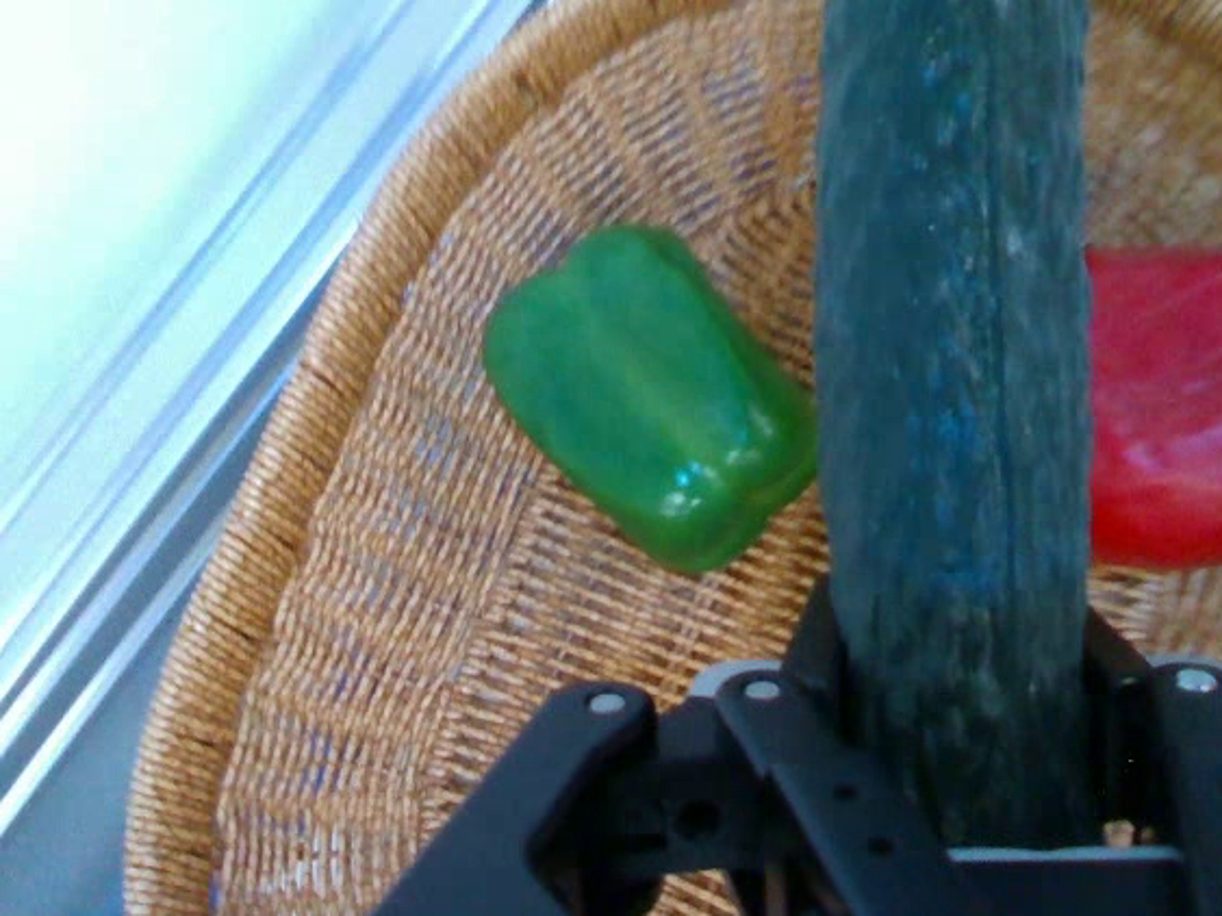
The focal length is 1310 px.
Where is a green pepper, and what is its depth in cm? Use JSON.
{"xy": [654, 396], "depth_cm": 31.6}
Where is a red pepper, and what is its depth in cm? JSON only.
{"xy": [1194, 406], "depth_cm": 28.0}
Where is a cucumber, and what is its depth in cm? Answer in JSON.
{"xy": [956, 331], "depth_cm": 14.4}
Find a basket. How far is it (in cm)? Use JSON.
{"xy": [372, 615], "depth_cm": 36.3}
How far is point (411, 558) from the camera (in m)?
0.369
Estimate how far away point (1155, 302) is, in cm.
28.9
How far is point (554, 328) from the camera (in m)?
0.324
